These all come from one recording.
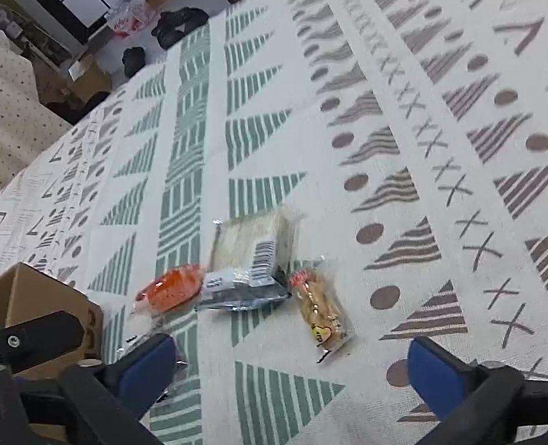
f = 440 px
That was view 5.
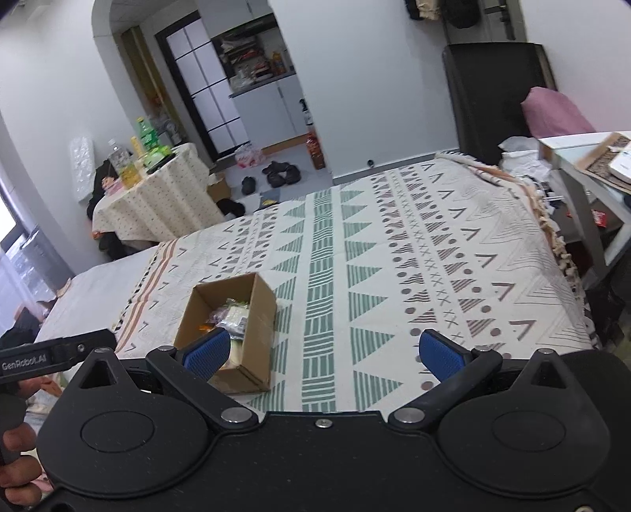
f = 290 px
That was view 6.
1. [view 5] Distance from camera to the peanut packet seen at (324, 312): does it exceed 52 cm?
No.
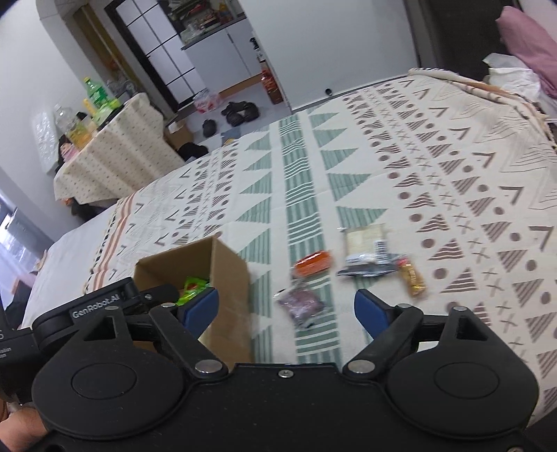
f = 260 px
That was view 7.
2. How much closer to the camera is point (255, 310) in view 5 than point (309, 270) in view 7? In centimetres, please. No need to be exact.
4 cm.
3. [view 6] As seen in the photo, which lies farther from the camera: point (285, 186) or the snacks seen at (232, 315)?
Point (285, 186).
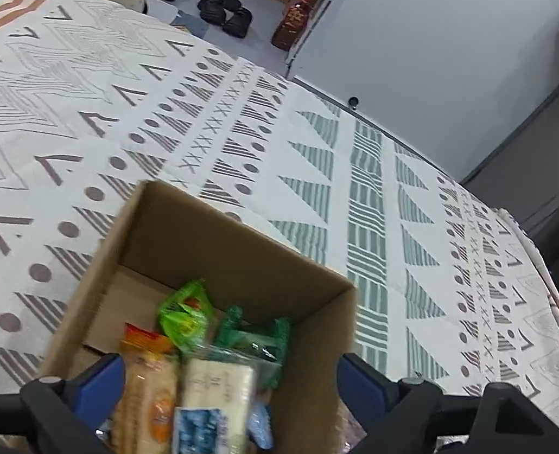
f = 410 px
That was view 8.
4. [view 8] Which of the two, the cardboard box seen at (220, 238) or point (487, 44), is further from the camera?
Point (487, 44).
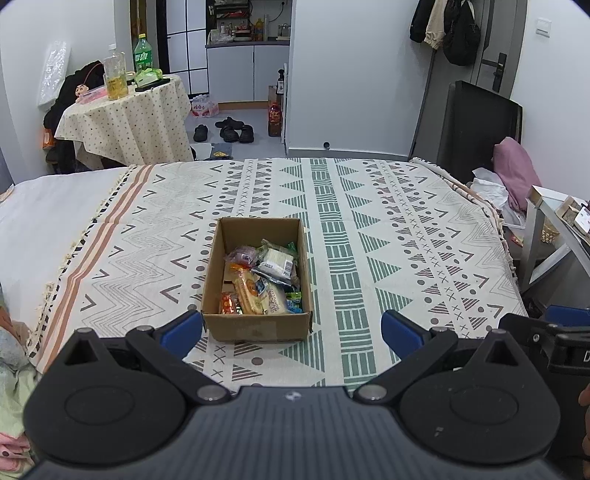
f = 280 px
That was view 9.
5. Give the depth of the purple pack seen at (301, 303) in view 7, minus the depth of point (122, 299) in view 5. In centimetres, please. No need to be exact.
-7 cm.
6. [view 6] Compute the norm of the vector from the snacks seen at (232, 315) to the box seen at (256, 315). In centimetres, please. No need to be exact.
5 cm.
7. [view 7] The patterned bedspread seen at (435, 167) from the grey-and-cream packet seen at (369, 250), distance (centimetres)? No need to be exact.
20 cm.
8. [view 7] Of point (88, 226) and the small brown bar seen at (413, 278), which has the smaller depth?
The small brown bar seen at (413, 278).
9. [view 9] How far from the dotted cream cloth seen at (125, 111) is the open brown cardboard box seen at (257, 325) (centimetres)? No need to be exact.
90 cm.
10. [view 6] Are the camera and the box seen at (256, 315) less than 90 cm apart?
Yes.
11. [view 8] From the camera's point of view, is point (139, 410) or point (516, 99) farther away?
Point (516, 99).
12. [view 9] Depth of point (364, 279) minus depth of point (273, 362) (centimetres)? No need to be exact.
11 cm.
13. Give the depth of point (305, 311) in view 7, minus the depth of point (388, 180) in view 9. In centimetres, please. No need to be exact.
-50 cm.
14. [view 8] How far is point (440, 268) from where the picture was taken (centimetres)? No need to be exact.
51 cm.
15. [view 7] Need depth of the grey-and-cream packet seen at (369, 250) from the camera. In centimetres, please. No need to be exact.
29 cm.
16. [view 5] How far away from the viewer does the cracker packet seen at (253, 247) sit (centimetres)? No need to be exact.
28 cm.
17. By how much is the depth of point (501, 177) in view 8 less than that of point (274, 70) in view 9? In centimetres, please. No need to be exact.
83 cm.
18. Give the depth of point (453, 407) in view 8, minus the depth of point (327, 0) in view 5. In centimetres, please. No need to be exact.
-37 cm.
